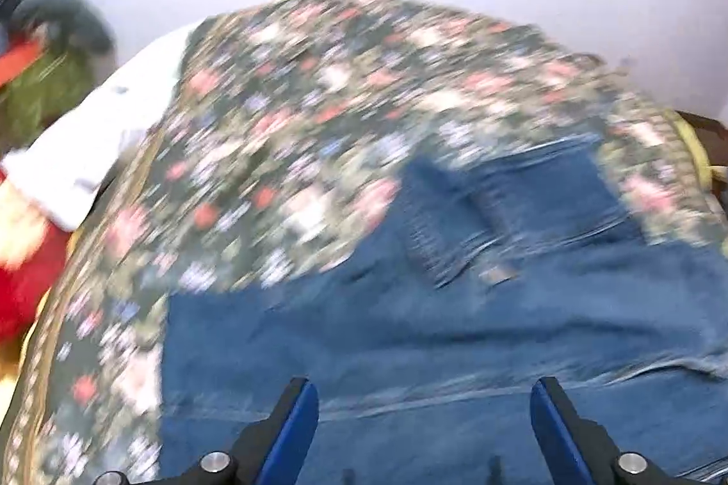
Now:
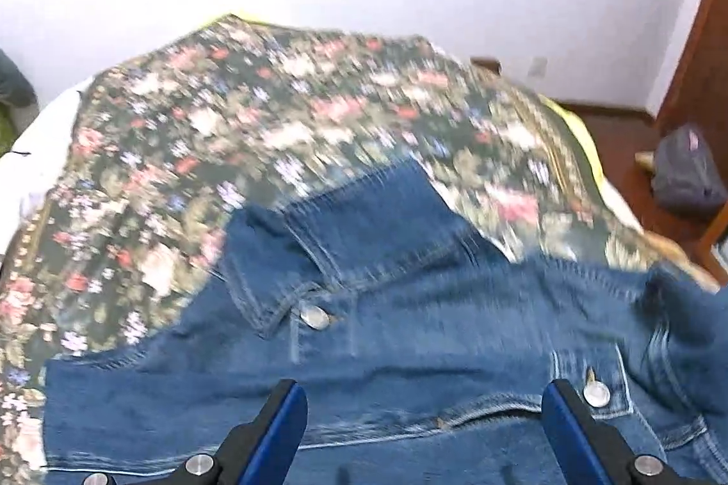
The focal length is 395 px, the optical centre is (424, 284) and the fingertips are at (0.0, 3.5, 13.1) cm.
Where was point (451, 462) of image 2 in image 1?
[629, 408]
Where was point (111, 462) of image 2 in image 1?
[251, 408]
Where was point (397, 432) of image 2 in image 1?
[581, 381]
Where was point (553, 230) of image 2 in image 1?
[683, 223]
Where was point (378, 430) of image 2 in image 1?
[566, 378]
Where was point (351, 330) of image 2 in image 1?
[530, 287]
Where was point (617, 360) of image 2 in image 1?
out of view
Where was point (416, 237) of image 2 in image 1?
[594, 209]
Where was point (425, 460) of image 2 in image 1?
[606, 406]
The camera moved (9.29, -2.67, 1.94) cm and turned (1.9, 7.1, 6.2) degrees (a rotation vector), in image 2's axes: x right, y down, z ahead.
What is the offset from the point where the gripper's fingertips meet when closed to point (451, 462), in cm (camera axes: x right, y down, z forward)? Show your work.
In image 1: (629, 408)
Lens distortion: too large to triangulate
Depth by eye: about 20.2 cm
Right of the camera: about 1.5 cm
Down from the camera: about 9.9 cm
From the fingertips = (right, down, depth) - fingertips = (1.5, 9.9, 20.2) - (0.0, 3.5, 13.1) = (1.5, 6.4, 7.1) cm
If I closed now, would that point be between the fingertips? no
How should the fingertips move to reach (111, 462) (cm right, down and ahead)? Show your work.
In image 1: (251, 408)
Lens distortion: too large to triangulate
Depth by eye: about 19.7 cm
Right of the camera: about -23.0 cm
Down from the camera: about 13.1 cm
From the fingertips = (right, down, depth) - fingertips = (-23.0, 13.1, 19.7) - (0.0, 3.5, 13.1) = (-23.0, 9.6, 6.6) cm
If I closed now, would that point be between the fingertips? no
